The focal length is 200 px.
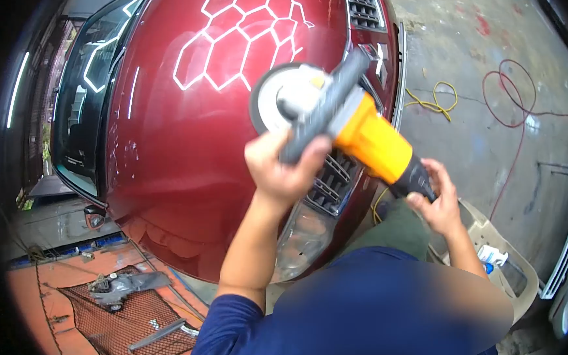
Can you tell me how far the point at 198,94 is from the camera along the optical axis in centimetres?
41.2

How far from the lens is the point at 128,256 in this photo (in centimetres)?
158.2

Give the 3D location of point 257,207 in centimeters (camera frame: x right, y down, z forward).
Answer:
(-3.8, 4.3, 29.1)

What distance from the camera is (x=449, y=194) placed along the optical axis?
0.262m

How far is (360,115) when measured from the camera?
247 millimetres

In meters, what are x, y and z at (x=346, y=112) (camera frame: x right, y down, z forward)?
(0.081, -0.086, 0.244)

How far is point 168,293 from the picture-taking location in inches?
51.52

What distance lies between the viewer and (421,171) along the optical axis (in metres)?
0.277

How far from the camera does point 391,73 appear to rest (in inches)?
18.46

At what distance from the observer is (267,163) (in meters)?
0.224

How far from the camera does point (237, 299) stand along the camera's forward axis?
29.9cm

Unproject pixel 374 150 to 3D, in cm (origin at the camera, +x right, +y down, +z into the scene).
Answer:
(12.8, -3.8, 26.3)
